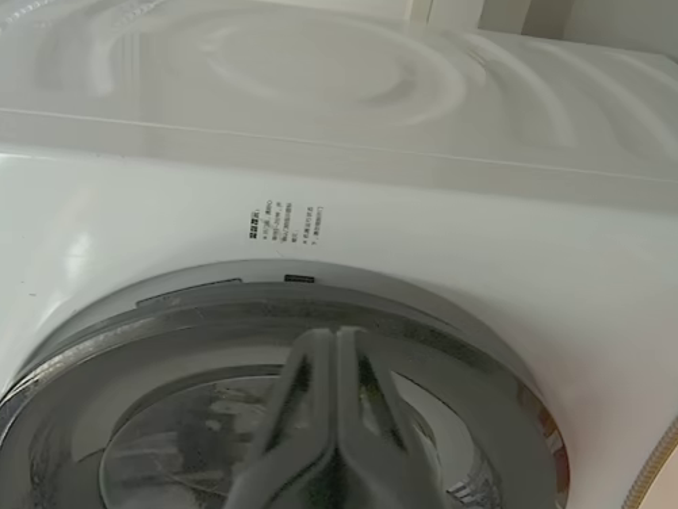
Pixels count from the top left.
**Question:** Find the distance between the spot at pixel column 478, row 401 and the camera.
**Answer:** Approx. 509 millimeters.

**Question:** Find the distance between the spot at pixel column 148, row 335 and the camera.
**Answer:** Approx. 445 millimeters.

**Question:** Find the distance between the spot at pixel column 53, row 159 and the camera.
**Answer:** Approx. 410 millimeters.

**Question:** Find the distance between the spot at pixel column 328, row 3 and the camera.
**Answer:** Approx. 1407 millimeters.

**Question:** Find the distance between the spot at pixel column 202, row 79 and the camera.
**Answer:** Approx. 543 millimeters.

